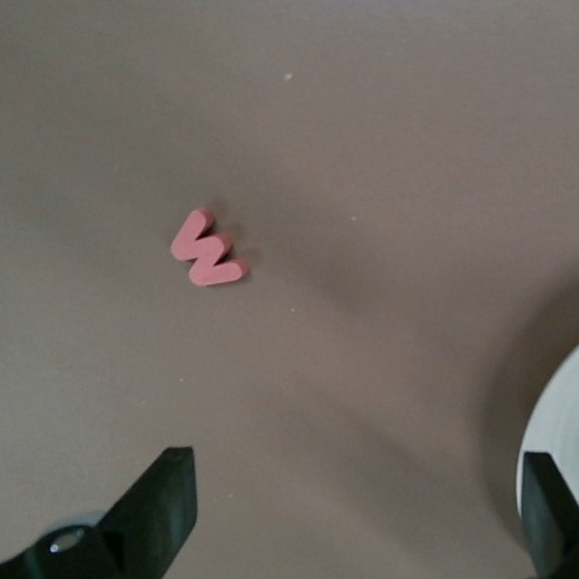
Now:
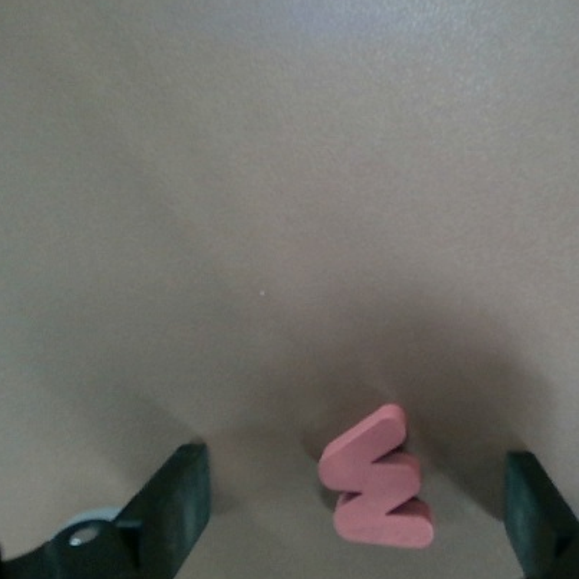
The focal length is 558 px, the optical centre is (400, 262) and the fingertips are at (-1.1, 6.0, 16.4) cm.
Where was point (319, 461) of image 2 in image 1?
[171, 246]
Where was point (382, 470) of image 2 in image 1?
[203, 242]
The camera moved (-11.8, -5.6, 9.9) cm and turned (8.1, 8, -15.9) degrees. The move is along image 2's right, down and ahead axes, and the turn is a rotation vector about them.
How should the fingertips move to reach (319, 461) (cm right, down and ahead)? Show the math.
In image 1: (171, 246)
Lens distortion: small
With the camera's turn undone = (171, 246) rotated by (-8.1, -8, 15.9) degrees = (79, 248)
Disparity in x = 79 - 319 = -240 px
Pixels from centre = 79 - 400 = -321 px
Depth = (focal length * move right - pixels from centre * move ahead) / disparity = (558 * (-11.8) - (-321) * 9.9) / (-240) = (-6584.4 - (-3177.9)) / (-240) = -3406.5 / (-240) = 14.2 cm
Right of the camera = (x - centre x) * depth / focal length = (319 - 400) * 14.2 / 558 = -2.1 cm
Down from the camera = (y - centre y) * depth / focal length = (461 - 262) * 14.2 / 558 = 5.1 cm
From the fingertips = (right, down, depth) - fingertips = (-2.1, 5.1, 14.2) - (-1.1, 6.0, 16.4) = (-1.0, -0.9, -2.2) cm
Between the fingers? maybe
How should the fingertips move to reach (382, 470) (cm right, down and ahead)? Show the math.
In image 1: (203, 242)
Lens distortion: small
With the camera's turn undone = (203, 242) rotated by (-8.1, -8, 15.9) degrees = (115, 254)
Disparity in x = 115 - 382 = -267 px
Pixels from centre = 115 - 400 = -285 px
Depth = (focal length * move right - pixels from centre * move ahead) / disparity = (558 * (-11.8) - (-285) * 9.9) / (-267) = (-6584.4 - (-2821.5)) / (-267) = -3762.9 / (-267) = 14.1 cm
Right of the camera = (x - centre x) * depth / focal length = (382 - 400) * 14.1 / 558 = -0.5 cm
Down from the camera = (y - centre y) * depth / focal length = (470 - 262) * 14.1 / 558 = 5.3 cm
From the fingertips = (right, down, depth) - fingertips = (-0.5, 5.3, 14.1) - (-1.1, 6.0, 16.4) = (0.6, -0.7, -2.3) cm
Between the fingers? yes
